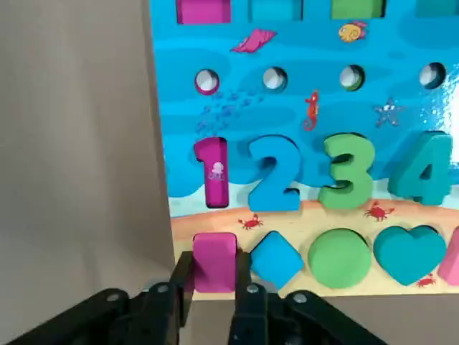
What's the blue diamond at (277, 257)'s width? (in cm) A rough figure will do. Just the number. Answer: 3
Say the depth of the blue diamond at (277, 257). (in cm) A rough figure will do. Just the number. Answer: 16
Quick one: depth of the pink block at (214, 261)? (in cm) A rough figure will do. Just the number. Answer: 14
